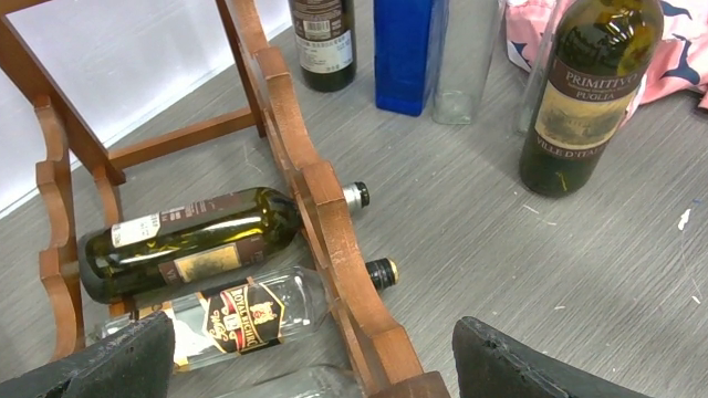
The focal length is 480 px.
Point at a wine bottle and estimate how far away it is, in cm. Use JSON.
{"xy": [607, 33], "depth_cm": 35.0}
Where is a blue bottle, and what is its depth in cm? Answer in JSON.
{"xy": [408, 19], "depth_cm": 47.8}
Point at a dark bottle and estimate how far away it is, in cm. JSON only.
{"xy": [321, 24], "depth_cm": 53.0}
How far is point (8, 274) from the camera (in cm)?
54.9
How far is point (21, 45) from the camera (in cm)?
41.9
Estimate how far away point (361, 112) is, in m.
0.601
